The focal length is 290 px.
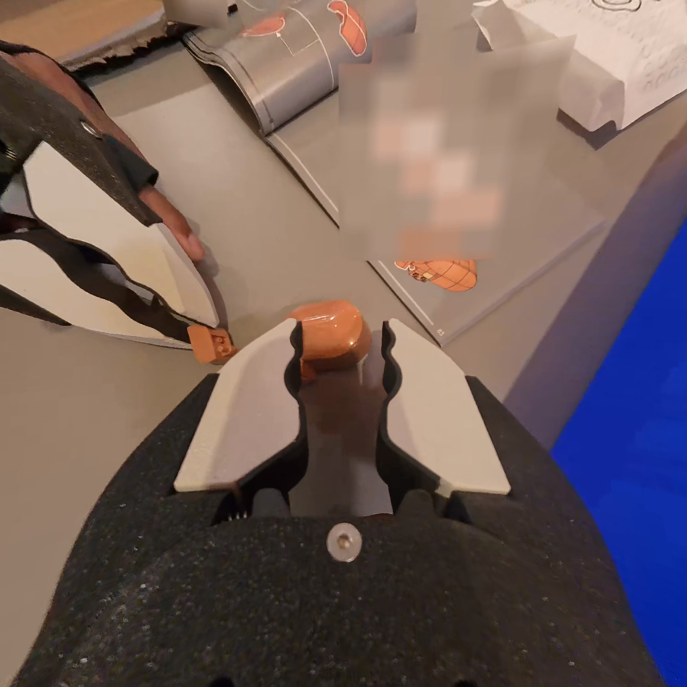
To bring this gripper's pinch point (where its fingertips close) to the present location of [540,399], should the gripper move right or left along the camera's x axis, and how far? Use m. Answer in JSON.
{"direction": "right", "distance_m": 0.106}

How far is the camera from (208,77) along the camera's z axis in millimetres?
227

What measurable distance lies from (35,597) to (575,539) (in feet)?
0.83

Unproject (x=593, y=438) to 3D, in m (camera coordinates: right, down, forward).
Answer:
(0.107, 0.041, 0.123)

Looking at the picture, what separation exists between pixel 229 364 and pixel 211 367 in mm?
90

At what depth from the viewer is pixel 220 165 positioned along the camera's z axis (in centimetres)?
20.7

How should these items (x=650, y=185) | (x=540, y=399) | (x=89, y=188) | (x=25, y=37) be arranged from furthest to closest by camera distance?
(x=25, y=37) → (x=650, y=185) → (x=540, y=399) → (x=89, y=188)

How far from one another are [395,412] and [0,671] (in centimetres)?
25.1

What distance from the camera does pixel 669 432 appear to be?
0.297 feet

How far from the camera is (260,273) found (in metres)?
0.19

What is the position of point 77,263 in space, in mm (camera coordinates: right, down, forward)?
(-126, -38, 136)

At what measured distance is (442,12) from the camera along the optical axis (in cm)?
21.9

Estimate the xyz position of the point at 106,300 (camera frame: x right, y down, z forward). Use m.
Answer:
(-0.113, -0.021, 0.137)

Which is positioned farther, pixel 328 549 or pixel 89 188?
pixel 89 188

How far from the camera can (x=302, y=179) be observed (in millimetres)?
189

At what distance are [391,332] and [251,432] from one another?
0.07m

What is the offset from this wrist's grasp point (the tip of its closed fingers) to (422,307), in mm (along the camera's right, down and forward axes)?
(47, -11, 25)

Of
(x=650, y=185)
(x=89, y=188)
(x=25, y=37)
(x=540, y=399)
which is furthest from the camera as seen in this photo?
(x=25, y=37)

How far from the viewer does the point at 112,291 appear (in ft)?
0.47

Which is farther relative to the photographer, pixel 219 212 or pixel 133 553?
pixel 219 212

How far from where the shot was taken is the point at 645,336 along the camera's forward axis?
134 millimetres

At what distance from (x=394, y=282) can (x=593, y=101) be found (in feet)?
0.52

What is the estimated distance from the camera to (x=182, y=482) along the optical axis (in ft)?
0.20

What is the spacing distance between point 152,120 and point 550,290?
30.7cm

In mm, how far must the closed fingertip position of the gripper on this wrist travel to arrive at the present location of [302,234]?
82

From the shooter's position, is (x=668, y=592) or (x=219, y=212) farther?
(x=219, y=212)

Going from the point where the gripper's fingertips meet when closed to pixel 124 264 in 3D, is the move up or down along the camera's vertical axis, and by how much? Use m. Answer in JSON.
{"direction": "up", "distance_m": 0.026}
